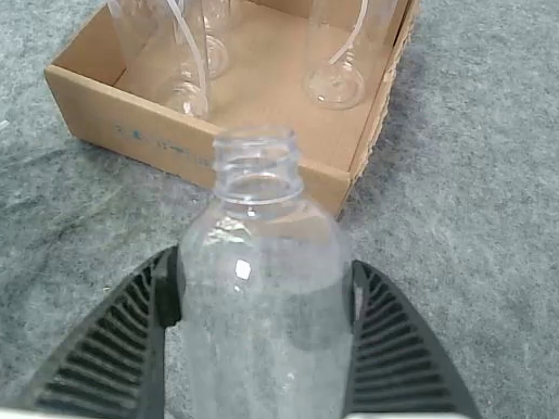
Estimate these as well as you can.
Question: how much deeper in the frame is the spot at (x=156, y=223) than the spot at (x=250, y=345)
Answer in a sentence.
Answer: That's about 12.5 cm.

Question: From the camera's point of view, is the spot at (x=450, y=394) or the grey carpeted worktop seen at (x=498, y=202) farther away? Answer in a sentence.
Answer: The grey carpeted worktop seen at (x=498, y=202) is the more distant one.

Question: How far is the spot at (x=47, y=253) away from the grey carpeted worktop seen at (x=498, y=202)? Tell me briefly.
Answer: Close to 23.6 cm.

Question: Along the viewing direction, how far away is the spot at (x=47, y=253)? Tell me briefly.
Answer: Around 23.9 cm.

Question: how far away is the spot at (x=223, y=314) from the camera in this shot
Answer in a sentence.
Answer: The depth is 12.4 cm.

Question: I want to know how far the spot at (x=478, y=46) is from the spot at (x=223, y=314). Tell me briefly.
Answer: Somewhere around 29.0 cm.

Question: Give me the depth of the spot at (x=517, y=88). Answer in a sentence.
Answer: It's roughly 31.3 cm from the lens.

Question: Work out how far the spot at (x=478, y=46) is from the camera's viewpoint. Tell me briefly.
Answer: 33.2 cm.

